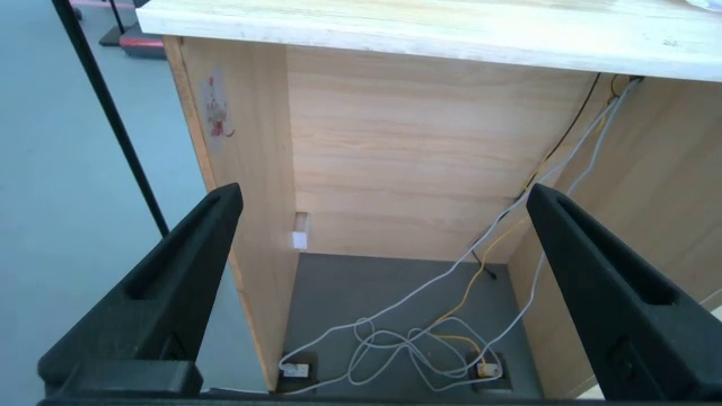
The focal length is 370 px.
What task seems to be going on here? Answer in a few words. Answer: Unclear; gripper open near loose cables
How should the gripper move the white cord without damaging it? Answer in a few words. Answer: Grip it gently, don't yank
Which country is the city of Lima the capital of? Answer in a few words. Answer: Peru
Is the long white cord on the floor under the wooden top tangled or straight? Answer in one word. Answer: Tangled
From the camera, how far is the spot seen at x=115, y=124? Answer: 79.4 centimetres
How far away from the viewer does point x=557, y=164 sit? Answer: 106.0 centimetres
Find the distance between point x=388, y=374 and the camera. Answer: 112.0 centimetres
